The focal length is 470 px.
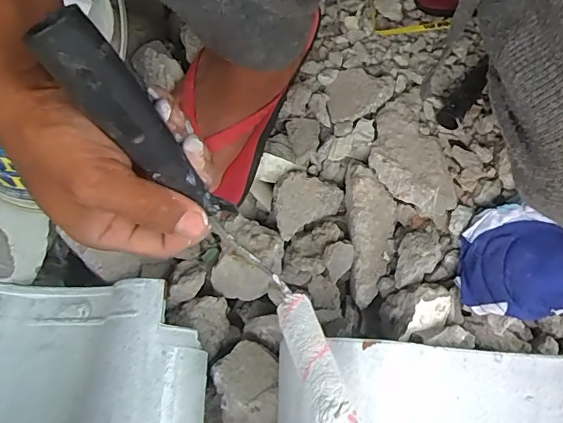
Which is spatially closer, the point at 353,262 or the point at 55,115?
the point at 55,115

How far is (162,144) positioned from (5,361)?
15.11 inches

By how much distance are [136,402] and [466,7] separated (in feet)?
1.356

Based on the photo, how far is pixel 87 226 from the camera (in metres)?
0.255

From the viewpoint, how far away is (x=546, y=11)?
26.0 centimetres

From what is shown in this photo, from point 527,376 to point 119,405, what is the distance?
36.2 centimetres

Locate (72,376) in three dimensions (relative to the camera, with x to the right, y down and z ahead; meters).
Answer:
(-0.207, 0.163, 0.469)

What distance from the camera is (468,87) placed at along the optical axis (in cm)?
47.3

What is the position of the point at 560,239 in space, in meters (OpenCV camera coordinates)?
(0.268, 0.026, 0.437)

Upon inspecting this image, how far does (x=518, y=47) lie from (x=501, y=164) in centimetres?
20.3

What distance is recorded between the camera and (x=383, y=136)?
48.5 cm

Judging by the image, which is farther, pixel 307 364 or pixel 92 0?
pixel 92 0

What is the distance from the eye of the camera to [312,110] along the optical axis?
1.743 ft

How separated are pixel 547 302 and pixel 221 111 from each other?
362 mm

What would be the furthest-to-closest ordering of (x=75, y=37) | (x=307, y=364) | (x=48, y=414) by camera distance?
(x=48, y=414) → (x=307, y=364) → (x=75, y=37)

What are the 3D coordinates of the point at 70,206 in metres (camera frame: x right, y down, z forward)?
(-0.106, -0.003, 0.238)

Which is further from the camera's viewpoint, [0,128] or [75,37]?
[0,128]

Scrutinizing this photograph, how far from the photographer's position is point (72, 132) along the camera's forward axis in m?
0.220

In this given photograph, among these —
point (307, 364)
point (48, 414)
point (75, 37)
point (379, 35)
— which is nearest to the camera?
point (75, 37)

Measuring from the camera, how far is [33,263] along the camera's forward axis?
1.788ft

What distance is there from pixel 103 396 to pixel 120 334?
5.5cm

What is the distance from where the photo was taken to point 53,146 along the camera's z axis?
0.722 ft

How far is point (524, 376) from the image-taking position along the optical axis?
0.406 meters
